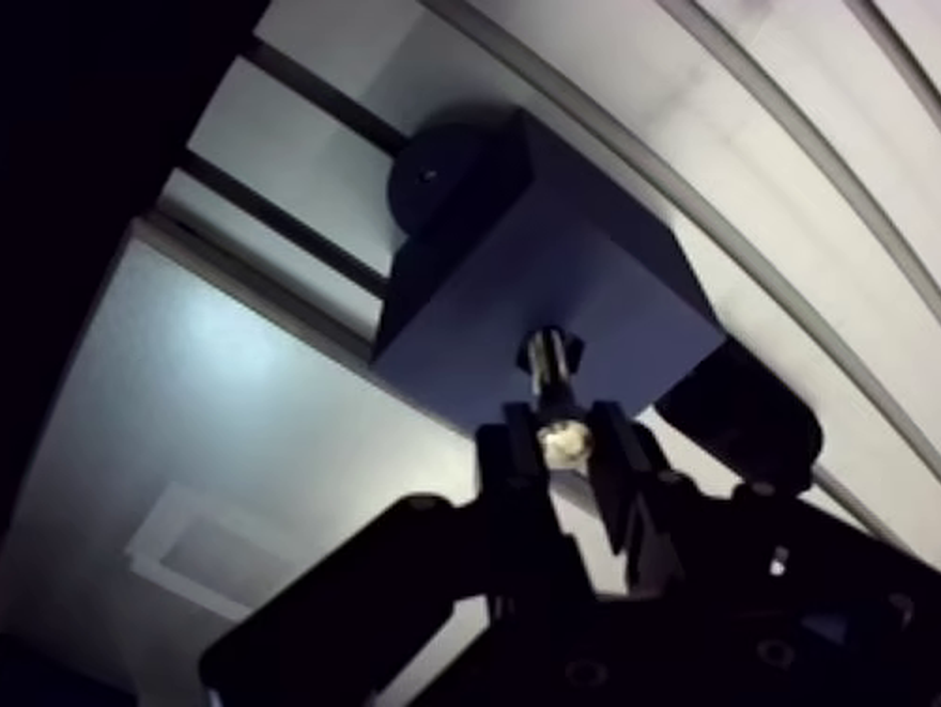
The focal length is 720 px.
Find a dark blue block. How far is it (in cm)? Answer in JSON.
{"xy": [536, 251], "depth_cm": 18.5}
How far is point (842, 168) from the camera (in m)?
0.238
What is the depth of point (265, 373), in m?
0.287
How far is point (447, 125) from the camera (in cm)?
23.5
